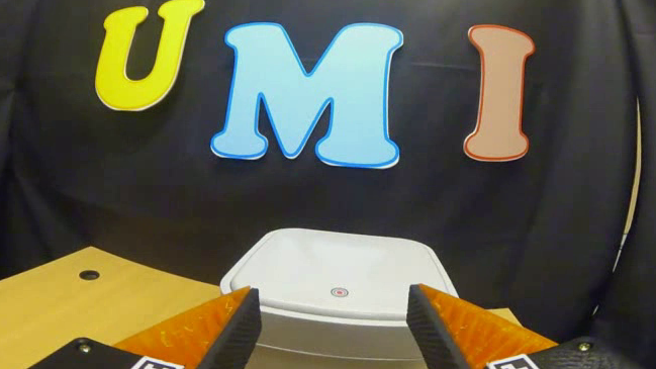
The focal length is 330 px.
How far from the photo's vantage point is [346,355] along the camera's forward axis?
0.681 ft

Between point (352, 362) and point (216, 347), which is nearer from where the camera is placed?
point (216, 347)

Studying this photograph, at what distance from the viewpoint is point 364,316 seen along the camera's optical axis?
0.206 m

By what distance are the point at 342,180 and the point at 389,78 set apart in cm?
22.1

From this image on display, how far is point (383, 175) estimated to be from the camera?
1.851 feet

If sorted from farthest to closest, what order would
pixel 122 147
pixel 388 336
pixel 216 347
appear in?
pixel 122 147 > pixel 388 336 > pixel 216 347

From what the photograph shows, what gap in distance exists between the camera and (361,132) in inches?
21.00

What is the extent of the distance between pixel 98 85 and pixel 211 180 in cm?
40.5

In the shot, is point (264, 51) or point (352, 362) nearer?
point (352, 362)

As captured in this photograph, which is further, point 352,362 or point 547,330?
point 547,330

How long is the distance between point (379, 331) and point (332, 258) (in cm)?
12.1

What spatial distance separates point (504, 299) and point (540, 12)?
0.744 metres

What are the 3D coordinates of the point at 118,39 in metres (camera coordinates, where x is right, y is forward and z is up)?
(-0.506, 0.571, 0.374)

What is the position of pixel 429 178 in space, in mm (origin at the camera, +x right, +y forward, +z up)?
(185, 568, 10)

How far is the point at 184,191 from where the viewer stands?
2.053 ft

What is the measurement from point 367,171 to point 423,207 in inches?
5.42

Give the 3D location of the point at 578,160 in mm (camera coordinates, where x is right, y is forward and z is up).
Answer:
(526, 523, 42)

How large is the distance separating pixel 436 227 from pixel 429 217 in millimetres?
31

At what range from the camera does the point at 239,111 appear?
56.2cm

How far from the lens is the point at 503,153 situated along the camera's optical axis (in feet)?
1.822

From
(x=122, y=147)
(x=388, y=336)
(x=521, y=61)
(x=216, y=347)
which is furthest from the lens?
(x=122, y=147)

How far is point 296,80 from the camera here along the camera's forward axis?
1.757ft

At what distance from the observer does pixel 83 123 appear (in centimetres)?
61.7
